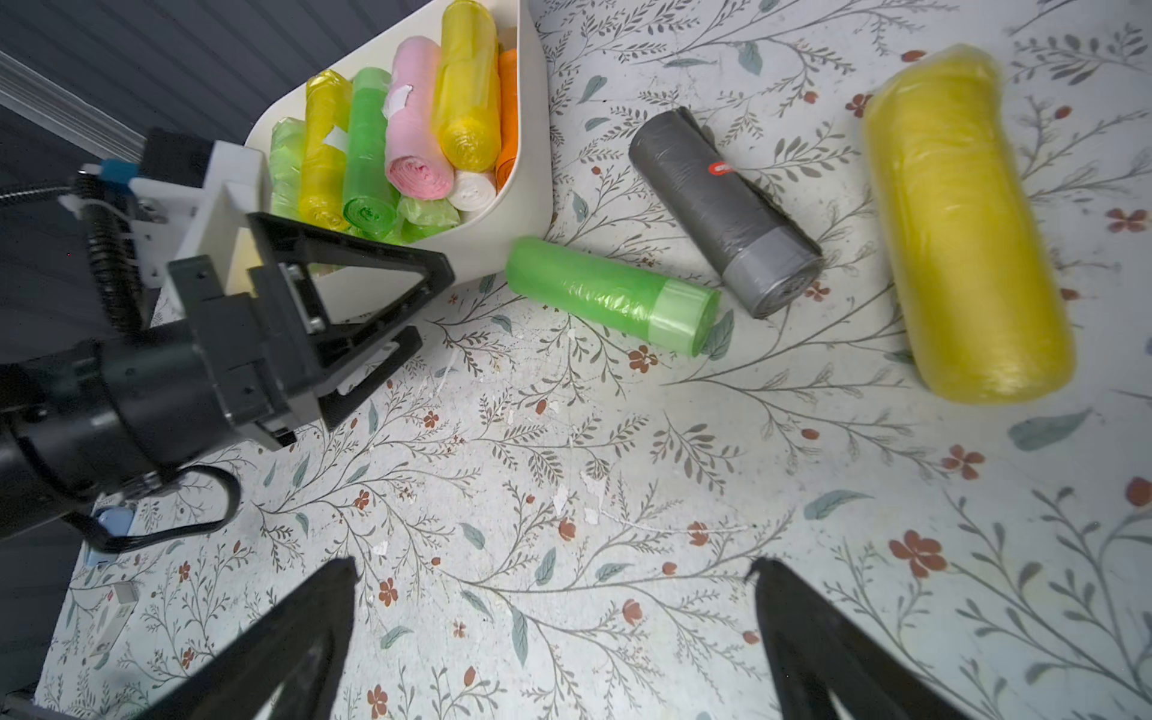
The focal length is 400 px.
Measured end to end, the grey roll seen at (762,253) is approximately 5.8 inches.
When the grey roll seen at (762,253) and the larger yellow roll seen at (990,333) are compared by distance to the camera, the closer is the larger yellow roll.
